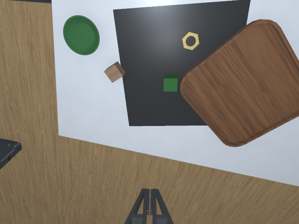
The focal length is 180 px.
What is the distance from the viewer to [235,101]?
0.447m

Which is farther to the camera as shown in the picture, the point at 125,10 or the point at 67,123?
the point at 67,123

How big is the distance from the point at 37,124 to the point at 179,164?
3.566 feet

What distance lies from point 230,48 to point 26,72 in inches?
46.99

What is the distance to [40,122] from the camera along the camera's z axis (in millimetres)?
1304

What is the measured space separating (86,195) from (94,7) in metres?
1.688

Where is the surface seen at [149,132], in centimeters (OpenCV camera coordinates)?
(-0.1, 5.9, 51.8)

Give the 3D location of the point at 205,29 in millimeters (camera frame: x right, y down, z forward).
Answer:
(117, -173, 379)

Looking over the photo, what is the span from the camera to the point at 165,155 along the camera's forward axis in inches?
21.82

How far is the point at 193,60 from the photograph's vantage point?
1.351 ft

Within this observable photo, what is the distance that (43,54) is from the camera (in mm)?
1062

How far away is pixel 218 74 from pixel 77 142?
1.226 meters

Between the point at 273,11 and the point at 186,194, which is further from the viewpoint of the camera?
the point at 186,194

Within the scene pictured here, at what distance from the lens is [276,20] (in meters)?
0.361

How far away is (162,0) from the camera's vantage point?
1.182 feet

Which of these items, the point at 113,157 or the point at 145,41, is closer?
the point at 145,41

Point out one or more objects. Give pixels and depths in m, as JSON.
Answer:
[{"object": "nut", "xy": [194, 44], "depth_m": 0.380}, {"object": "bowl", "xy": [81, 35], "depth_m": 0.400}, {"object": "block", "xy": [170, 82], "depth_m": 0.408}, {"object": "tray", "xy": [246, 84], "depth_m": 0.426}]

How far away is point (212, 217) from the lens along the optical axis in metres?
1.682
